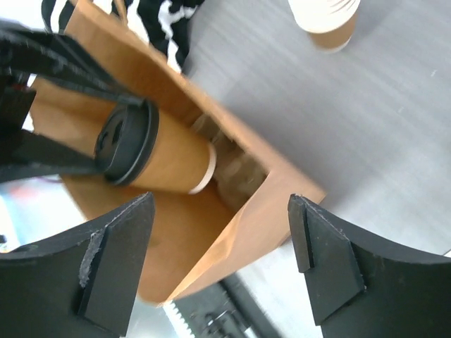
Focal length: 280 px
Splitting the image down the middle and listing items per half, on which half's list, left or right, does the lid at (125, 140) not appear?
=> Right.
If the camera pans right, does the lid leave the frame later or earlier than whatever is at the centre right now?
=> Earlier.
